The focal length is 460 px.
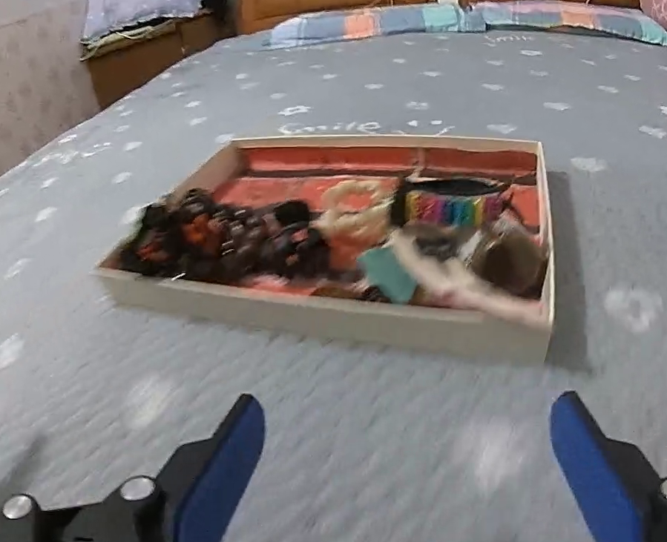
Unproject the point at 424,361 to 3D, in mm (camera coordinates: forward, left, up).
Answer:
(250, -50, -51)

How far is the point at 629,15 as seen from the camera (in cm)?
101.6

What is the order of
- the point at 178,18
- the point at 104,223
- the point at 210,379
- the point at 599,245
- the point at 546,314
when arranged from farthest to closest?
the point at 178,18 → the point at 104,223 → the point at 599,245 → the point at 210,379 → the point at 546,314

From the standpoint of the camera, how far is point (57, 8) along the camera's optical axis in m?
1.519

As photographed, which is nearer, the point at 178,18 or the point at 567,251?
the point at 567,251

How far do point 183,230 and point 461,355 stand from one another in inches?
8.48

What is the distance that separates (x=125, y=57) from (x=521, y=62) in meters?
1.654

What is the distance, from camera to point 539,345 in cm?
22.2

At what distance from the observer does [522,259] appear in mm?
258

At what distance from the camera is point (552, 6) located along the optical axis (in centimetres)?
116.4

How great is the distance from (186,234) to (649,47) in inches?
49.24

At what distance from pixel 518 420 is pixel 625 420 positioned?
56 millimetres

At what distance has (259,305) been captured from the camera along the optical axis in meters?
0.276

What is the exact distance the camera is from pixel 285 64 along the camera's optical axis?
107.5 cm

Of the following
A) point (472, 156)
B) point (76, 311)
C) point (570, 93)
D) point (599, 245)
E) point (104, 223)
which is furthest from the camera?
point (570, 93)

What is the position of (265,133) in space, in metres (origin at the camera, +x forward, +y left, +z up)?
(0.619, 0.099, 0.191)

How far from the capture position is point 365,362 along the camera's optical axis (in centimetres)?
25.7

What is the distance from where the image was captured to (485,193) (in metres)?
0.260

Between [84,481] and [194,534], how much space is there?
0.202m

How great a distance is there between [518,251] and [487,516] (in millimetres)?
155

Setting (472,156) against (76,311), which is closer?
(76,311)

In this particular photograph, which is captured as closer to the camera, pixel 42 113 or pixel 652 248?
pixel 652 248

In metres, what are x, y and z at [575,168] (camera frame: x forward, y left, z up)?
(0.398, -0.235, 0.103)
